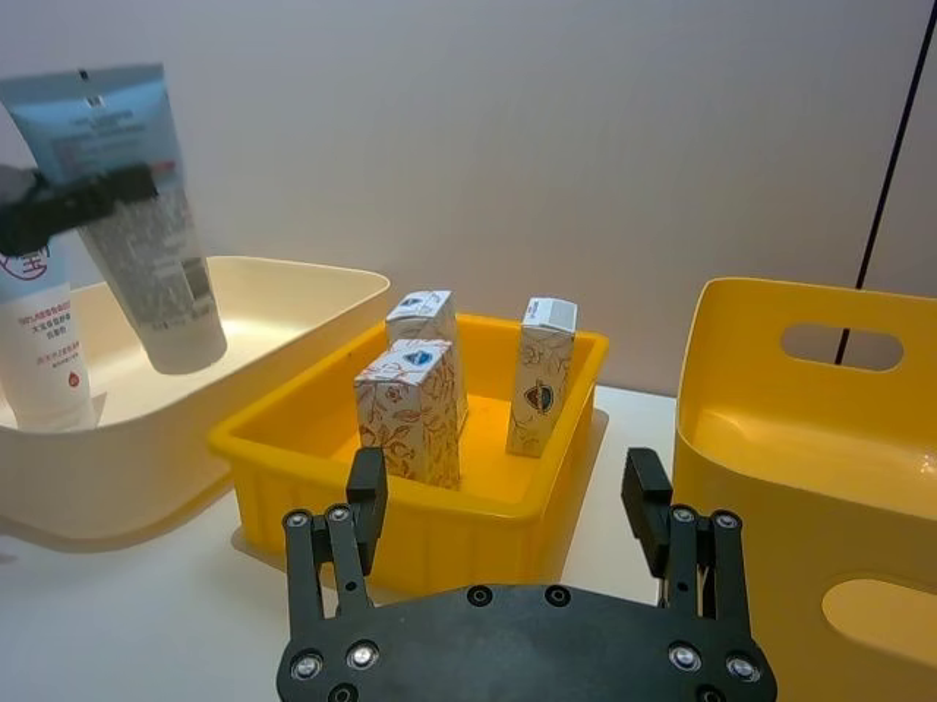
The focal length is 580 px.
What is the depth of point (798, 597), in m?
0.209
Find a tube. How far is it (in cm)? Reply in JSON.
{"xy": [85, 123], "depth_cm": 28.3}
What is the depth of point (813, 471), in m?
0.409
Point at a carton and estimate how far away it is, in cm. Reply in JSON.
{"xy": [548, 328], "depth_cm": 37.0}
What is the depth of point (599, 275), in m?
0.501
